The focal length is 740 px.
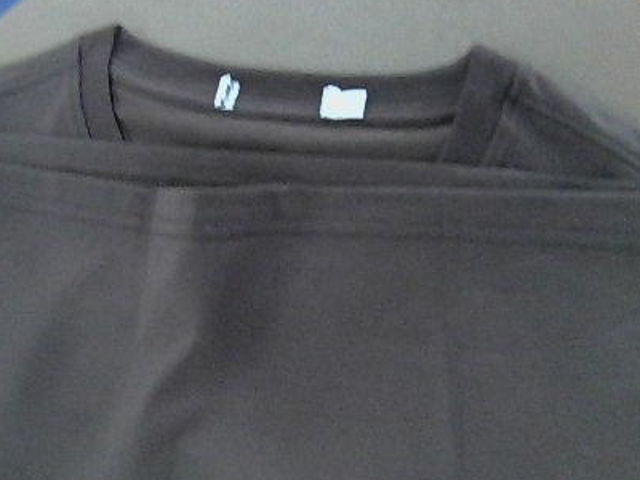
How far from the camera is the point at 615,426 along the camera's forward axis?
29.5cm

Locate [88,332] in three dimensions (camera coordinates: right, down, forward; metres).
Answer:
(-0.109, 0.043, 0.341)

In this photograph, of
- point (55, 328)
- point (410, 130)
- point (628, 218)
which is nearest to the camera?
point (628, 218)

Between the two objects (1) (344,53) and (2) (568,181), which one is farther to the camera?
(1) (344,53)

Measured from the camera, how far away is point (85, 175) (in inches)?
13.75

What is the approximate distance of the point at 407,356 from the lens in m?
0.31

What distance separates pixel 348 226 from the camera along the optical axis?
323 mm

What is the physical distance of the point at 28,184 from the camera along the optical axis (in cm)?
35.3

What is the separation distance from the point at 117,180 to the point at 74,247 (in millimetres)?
38

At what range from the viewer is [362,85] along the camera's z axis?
32.7 centimetres

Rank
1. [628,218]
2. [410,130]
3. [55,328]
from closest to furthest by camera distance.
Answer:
[628,218] < [410,130] < [55,328]

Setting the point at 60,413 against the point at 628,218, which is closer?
the point at 628,218

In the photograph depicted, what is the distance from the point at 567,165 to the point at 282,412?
0.16 m

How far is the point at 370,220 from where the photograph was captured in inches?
12.64

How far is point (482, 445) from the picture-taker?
0.997 feet

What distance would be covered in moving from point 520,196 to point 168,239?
0.15 meters

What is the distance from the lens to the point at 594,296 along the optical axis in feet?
0.99

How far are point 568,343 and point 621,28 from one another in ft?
0.42

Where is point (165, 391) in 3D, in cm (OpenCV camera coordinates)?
(-7.0, 6.9, 33.1)

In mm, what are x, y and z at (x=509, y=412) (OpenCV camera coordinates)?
(76, 70, 303)

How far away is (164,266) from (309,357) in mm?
80

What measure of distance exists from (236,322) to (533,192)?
0.14 m

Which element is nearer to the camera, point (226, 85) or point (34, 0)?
point (226, 85)
